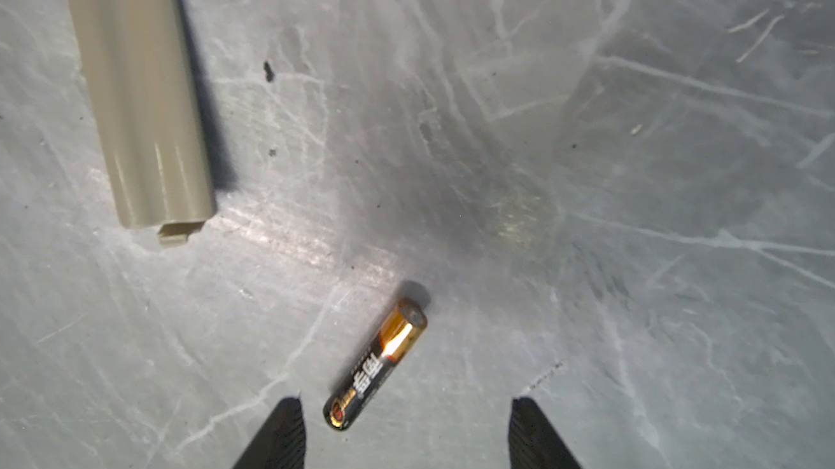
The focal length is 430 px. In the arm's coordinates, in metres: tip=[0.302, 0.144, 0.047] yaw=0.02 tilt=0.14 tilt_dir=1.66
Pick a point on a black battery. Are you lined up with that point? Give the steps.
Black battery: pixel (377, 365)
Going straight down, the gripper lands at: (410, 338)
Gap right in the picture ≈ -0.009 m
Gap up in the picture ≈ -0.009 m
Picture right, in the arm's axes = (cos(yaw), sin(yaw)) = (cos(0.02), sin(0.02)) = (1.000, 0.020)
Picture up, in the arm's axes = (-sin(yaw), cos(yaw)) = (-0.020, 1.000)
Move = gap right * picture right + gap up * picture up = -0.009 * (1.000, 0.020) + (-0.009) * (-0.020, 1.000) = (-0.009, -0.009) m
Goal = tip + move = (0.302, 0.144) + (-0.009, -0.009) = (0.293, 0.135) m
Length of the move = sqrt((-0.009)^2 + (-0.009)^2) = 0.013 m
Lined up (within 0.02 m)? 0.013 < 0.02, so yes
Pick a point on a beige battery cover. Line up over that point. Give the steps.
Beige battery cover: pixel (138, 98)
Going straight down, the gripper lands at: (410, 338)
Gap right in the picture ≈ -0.065 m
Gap up in the picture ≈ 0.061 m
Picture right, in the arm's axes = (cos(yaw), sin(yaw)) = (cos(0.02), sin(0.02)) = (1.000, 0.020)
Picture up, in the arm's axes = (-sin(yaw), cos(yaw)) = (-0.020, 1.000)
Move = gap right * picture right + gap up * picture up = -0.065 * (1.000, 0.020) + 0.061 * (-0.020, 1.000) = (-0.066, 0.060) m
Goal = tip + move = (0.302, 0.144) + (-0.066, 0.060) = (0.236, 0.204) m
Length of the move = sqrt((-0.066)^2 + 0.060^2) = 0.089 m
Already lined up (within 0.02 m)? 0.089 >= 0.02, so no
